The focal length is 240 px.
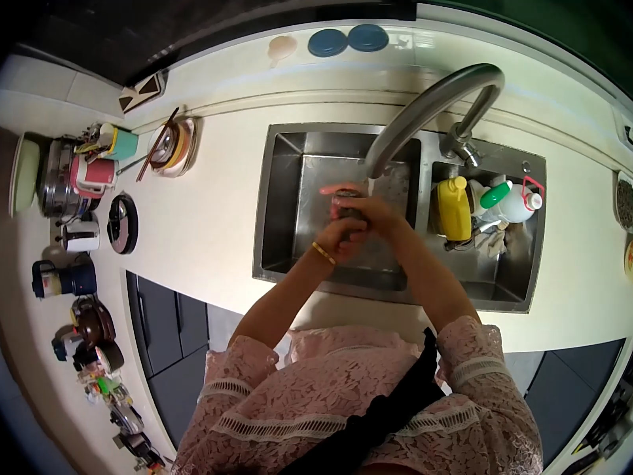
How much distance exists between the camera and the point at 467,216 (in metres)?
0.477

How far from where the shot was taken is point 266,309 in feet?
1.239

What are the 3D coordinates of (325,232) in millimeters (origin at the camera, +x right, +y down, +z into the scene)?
(15, -8, 423)

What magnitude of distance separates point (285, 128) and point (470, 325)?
0.599 metres

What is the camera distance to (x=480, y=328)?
0.250m

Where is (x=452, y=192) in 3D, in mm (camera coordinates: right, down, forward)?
(308, -104, 487)

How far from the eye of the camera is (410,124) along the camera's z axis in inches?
6.92

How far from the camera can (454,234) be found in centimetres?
49.7

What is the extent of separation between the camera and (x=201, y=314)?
5.095ft

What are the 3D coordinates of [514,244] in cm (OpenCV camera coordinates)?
(64.0, 2.1, 59.8)

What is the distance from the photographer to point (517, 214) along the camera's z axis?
1.442 ft

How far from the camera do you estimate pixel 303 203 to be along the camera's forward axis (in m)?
0.818

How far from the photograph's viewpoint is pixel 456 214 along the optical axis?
48.4cm
